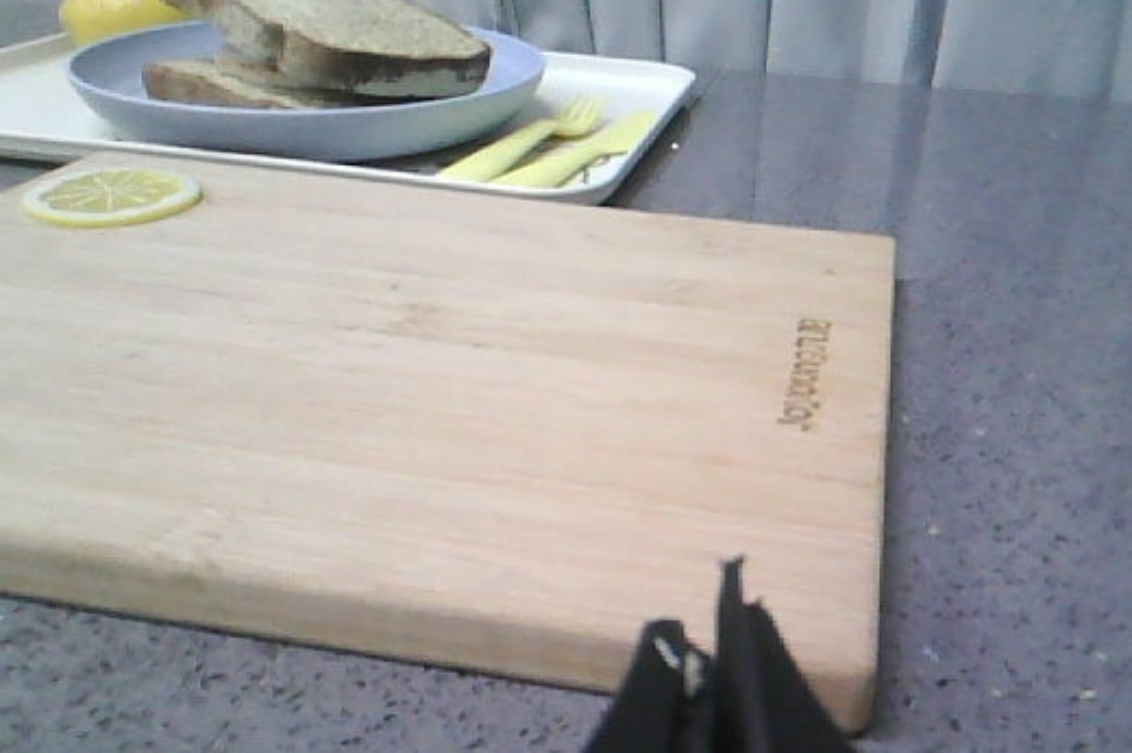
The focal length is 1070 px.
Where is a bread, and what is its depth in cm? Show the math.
Position in the image: (331, 35)
Edges: (202, 18), (489, 55)
Span in pixels = sqrt((489 - 202)^2 + (55 - 18)^2) = 289 px
Physical span ≈ 13.4 cm
Depth = focal length * physical span / span in pixels = 1070 * 13.4 / 289 = 49.6 cm
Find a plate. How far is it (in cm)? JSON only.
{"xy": [253, 129], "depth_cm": 45.7}
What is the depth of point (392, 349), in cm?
30.8
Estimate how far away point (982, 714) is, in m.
0.218
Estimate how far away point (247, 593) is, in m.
0.221
